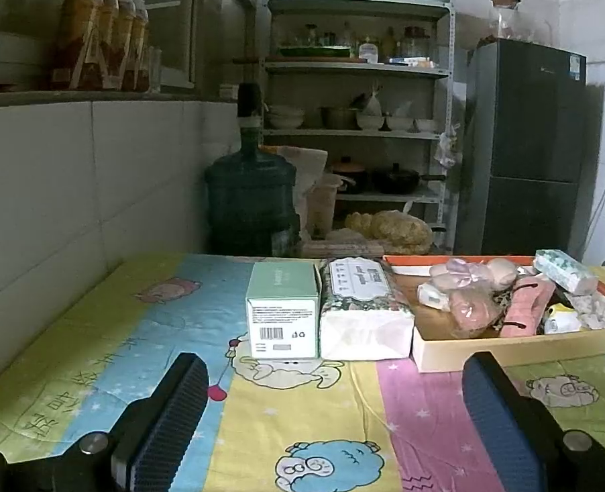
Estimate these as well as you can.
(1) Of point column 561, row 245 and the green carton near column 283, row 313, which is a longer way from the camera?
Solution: point column 561, row 245
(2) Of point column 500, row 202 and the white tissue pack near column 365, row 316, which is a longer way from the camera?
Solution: point column 500, row 202
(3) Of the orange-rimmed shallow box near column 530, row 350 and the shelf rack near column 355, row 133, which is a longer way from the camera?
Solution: the shelf rack
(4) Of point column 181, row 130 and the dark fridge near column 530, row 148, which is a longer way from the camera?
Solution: the dark fridge near column 530, row 148
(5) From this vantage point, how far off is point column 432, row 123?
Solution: 81.7 inches
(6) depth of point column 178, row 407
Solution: 3.7 inches
